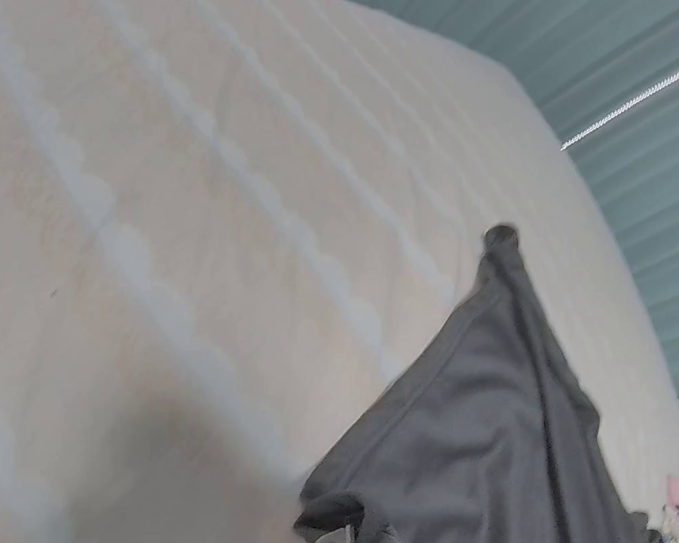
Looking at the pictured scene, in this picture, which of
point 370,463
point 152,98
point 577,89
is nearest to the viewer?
point 370,463

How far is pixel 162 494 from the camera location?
0.308 feet

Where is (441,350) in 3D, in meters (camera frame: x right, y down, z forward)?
(0.062, 0.046, 0.202)

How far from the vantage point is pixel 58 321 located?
0.338ft

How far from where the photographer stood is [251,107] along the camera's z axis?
0.719 feet

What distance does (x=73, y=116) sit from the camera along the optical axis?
5.61 inches

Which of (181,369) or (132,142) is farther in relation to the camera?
(132,142)

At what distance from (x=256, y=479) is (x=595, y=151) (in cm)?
159.7

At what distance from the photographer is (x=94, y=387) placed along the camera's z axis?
100mm

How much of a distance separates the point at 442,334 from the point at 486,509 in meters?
0.110

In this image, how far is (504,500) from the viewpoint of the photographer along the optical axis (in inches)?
6.53

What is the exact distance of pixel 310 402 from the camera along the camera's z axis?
0.143 metres

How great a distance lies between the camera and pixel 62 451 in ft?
0.276

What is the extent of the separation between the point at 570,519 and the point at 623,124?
148.3 cm

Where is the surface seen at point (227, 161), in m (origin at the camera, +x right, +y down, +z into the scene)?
(-0.058, -0.060, 0.184)

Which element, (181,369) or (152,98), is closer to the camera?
(181,369)

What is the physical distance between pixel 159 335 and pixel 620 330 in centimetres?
73.6

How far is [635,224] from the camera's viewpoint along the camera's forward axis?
1.173 m

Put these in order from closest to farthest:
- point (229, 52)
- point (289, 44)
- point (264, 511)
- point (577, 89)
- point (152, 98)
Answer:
point (264, 511), point (152, 98), point (229, 52), point (289, 44), point (577, 89)

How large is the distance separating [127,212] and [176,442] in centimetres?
9.5

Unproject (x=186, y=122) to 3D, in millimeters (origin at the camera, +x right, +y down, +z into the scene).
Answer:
(-82, -83, 181)

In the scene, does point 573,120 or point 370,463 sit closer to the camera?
point 370,463

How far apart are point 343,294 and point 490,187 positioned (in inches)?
11.37
